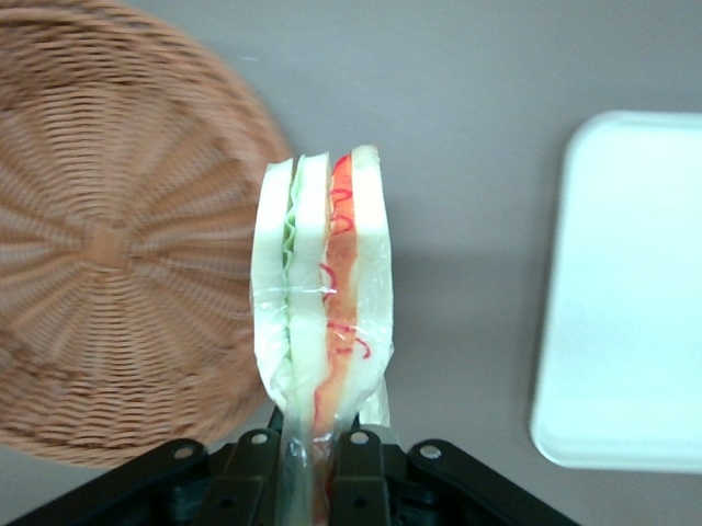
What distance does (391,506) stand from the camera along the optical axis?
0.107 meters

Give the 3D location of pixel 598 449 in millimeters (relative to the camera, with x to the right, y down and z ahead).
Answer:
(198, 147, 342)

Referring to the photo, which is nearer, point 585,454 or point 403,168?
point 403,168

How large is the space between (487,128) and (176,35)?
0.667 feet

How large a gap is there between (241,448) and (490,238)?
9.72 inches

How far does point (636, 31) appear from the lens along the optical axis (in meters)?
0.284

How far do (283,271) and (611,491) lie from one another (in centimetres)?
37.2

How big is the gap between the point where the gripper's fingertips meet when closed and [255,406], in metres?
0.128

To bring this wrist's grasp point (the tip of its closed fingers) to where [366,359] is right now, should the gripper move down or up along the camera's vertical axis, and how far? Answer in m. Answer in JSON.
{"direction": "up", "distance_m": 0.026}

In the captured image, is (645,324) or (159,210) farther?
(645,324)

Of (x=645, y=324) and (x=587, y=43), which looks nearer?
(x=587, y=43)

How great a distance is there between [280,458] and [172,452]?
1.07 inches

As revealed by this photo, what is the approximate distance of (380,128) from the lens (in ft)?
0.971

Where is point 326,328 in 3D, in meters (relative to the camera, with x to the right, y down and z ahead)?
(-0.008, 0.018, 0.127)

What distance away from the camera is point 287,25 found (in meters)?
0.283

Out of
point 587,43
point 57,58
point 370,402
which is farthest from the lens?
point 587,43

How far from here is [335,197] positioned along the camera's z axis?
0.144m

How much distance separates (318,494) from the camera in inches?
4.24

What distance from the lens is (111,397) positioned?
315 millimetres

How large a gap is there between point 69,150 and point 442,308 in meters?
0.284

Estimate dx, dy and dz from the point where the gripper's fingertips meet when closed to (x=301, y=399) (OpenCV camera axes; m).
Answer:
(-0.003, -0.015, -0.042)

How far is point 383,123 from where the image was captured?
295 mm

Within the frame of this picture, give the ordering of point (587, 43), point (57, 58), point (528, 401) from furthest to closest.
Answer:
point (528, 401)
point (587, 43)
point (57, 58)

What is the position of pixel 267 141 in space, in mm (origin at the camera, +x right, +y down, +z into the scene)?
(-49, -72, 240)

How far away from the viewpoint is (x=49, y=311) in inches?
12.17

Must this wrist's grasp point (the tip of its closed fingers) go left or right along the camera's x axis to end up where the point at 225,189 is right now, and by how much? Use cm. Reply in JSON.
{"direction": "left", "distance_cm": 7.5}

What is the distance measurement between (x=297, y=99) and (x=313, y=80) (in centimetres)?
1.6
